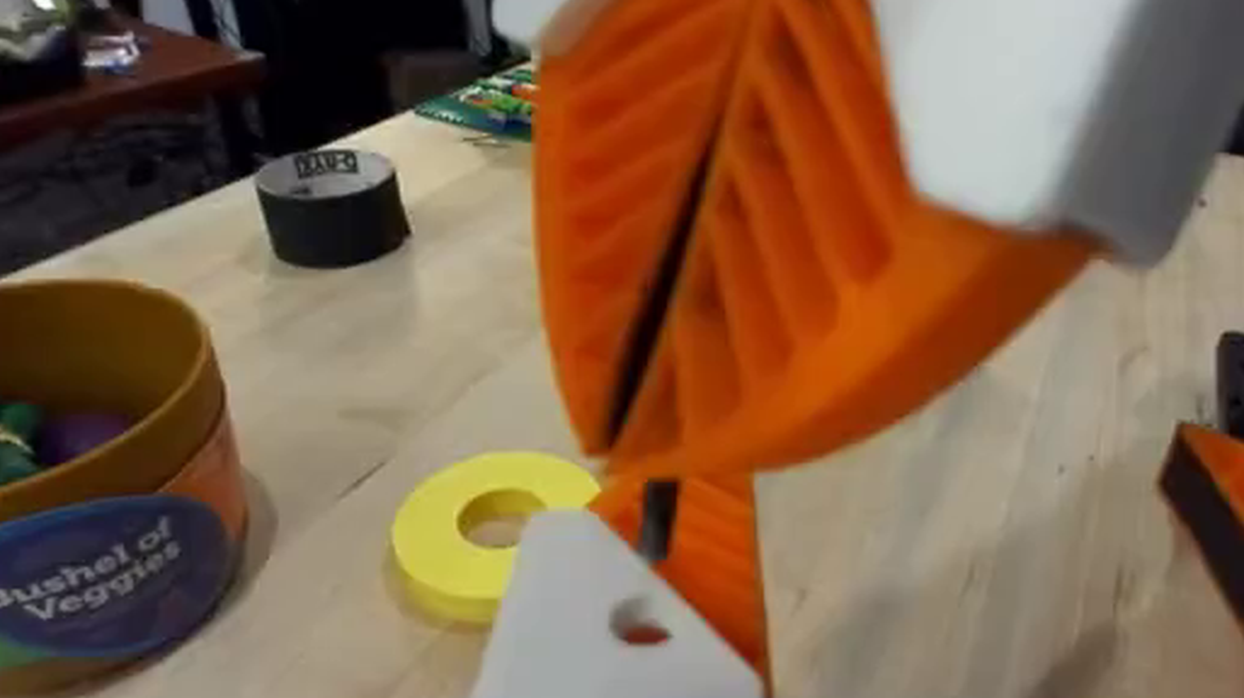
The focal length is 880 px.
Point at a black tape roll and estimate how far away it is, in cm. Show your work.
Location: (331, 202)
Edge pixels: (266, 224), (397, 191)
Span in pixels = √((397 - 266)² + (224 - 191)²) = 135 px
True span ≈ 8.2 cm
Distance = focal length · true span / span in pixels = 880 · 8.2 / 135 = 53.5 cm
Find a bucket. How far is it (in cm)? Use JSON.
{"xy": [95, 493], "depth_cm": 27.4}
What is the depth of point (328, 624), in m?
0.343
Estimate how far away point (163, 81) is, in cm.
114.1
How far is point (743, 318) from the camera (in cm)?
11.5
